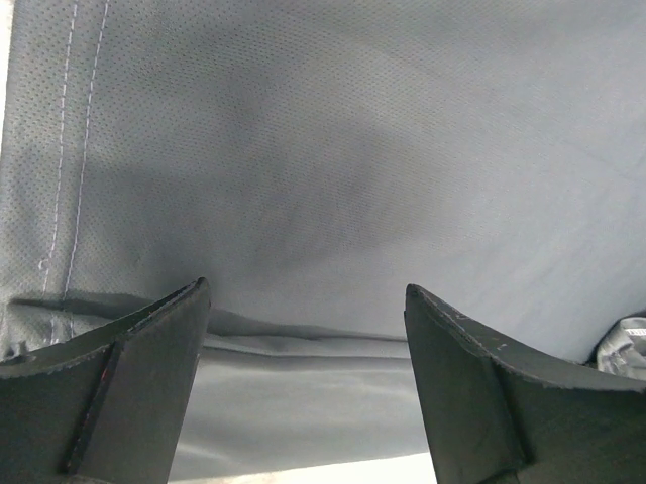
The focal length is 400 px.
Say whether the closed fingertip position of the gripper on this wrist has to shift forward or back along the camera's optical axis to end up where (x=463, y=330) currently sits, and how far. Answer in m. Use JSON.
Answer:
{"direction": "back", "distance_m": 0.052}

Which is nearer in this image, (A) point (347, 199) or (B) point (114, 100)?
(B) point (114, 100)

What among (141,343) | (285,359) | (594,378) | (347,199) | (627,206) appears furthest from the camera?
(627,206)

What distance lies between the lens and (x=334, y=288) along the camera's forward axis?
18.4 centimetres

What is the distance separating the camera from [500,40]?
0.144 meters

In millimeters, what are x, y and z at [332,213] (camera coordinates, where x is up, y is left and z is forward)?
(13, -4, 161)

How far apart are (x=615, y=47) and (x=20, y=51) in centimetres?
21.3

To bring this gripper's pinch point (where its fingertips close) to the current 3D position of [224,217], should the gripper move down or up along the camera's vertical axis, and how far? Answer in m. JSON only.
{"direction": "up", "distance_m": 0.028}

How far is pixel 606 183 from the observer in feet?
0.690

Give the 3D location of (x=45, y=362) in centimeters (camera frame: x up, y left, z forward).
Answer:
(-2.2, 5.2, 7.4)

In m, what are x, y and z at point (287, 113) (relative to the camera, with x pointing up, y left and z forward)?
(0.044, 0.012, 0.132)

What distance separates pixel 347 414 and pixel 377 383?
3.0cm

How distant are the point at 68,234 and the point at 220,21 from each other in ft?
0.274

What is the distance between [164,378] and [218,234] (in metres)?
0.057

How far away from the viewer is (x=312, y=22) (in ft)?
0.393

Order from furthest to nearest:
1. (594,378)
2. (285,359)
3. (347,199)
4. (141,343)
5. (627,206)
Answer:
(627,206), (285,359), (347,199), (141,343), (594,378)

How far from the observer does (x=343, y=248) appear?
0.567 ft

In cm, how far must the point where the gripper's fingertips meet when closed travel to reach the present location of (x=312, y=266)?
2.5

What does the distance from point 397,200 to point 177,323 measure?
10.0 centimetres

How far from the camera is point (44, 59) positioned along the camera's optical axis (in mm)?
103

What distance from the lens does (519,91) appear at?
0.159 meters

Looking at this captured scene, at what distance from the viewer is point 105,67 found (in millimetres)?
108

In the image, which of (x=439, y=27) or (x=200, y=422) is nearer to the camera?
(x=439, y=27)

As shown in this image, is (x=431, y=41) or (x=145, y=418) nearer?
(x=145, y=418)

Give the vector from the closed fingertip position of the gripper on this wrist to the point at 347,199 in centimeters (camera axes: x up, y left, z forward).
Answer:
(3.6, -1.6, 1.0)

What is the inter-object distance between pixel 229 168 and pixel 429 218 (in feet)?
0.306

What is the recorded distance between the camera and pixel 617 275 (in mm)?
269
